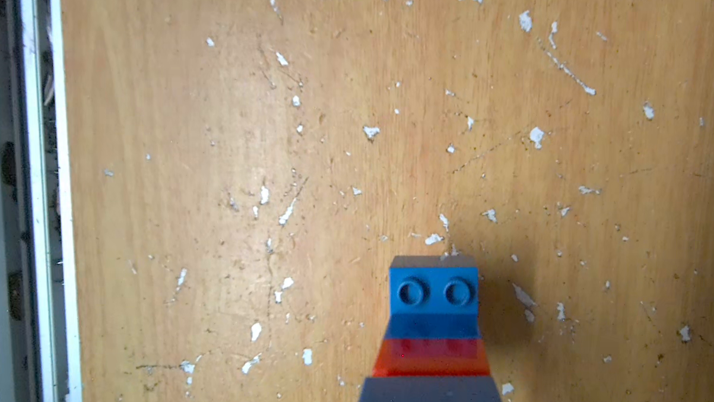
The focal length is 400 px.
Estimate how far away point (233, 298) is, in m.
0.205
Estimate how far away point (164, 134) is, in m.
0.197
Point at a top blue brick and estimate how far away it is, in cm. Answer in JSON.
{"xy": [431, 284], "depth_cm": 13.3}
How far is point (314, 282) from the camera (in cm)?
20.2
